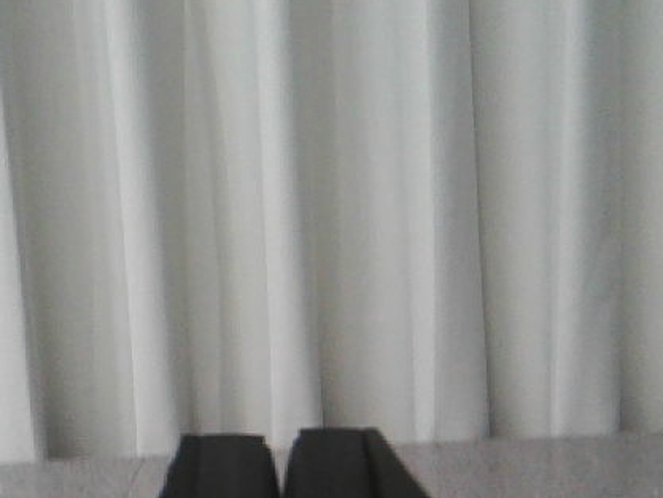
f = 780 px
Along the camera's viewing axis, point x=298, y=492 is 9.5 cm out.
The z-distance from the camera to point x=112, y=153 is 72.3 cm.
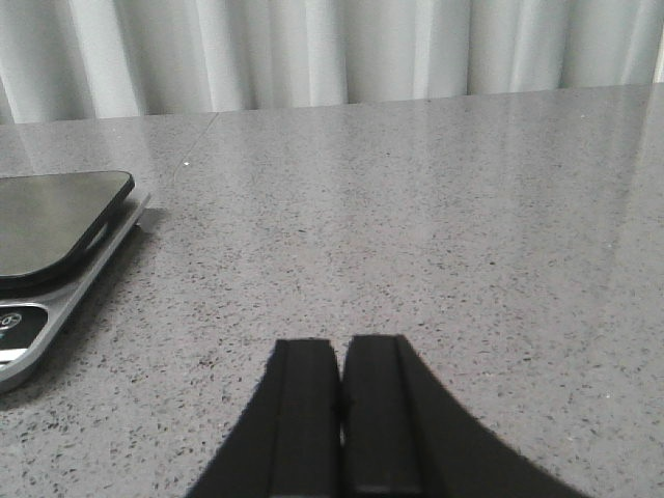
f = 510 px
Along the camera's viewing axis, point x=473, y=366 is 22.9 cm out.
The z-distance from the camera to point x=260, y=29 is 66.2 cm.
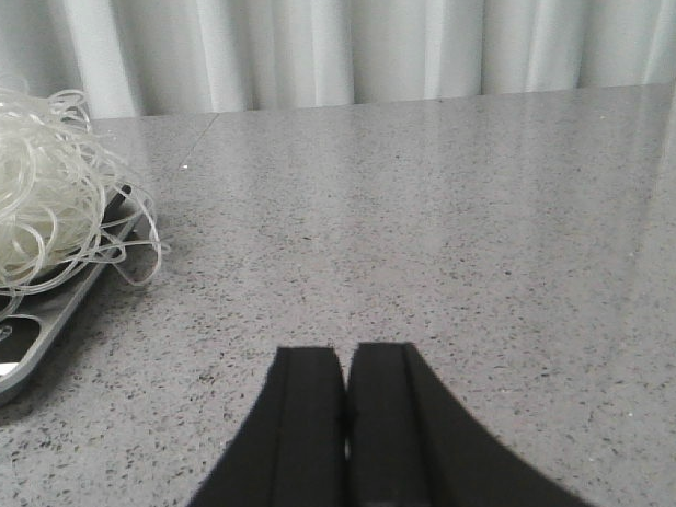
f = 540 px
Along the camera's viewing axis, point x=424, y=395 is 8.7 cm out.
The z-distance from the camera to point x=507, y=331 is 26.2 cm.
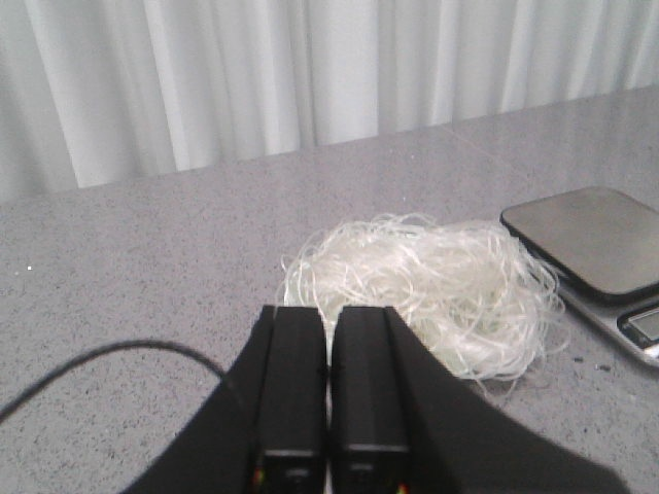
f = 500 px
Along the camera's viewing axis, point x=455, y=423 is 7.1 cm out.
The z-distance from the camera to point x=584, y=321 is 40.0 cm.
